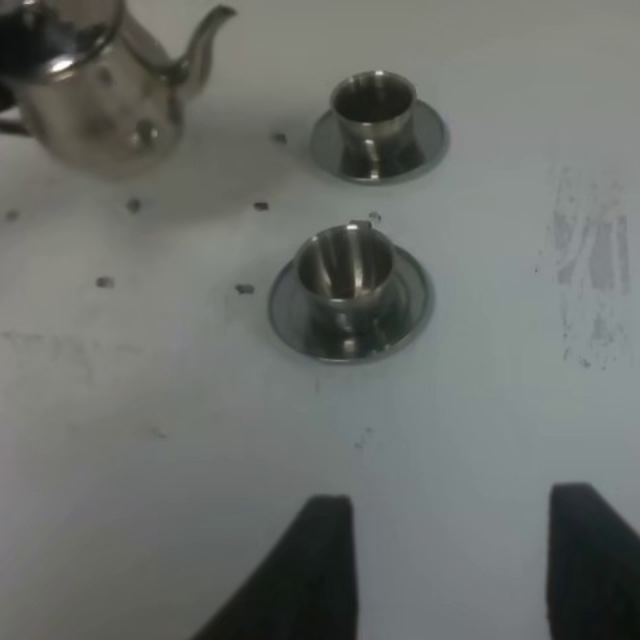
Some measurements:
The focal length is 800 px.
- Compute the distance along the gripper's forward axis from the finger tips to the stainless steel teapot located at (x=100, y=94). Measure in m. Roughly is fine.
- Estimated 0.28 metres.
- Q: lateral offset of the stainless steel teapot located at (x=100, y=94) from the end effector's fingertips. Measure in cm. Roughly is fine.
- Looks like 14 centimetres to the left.
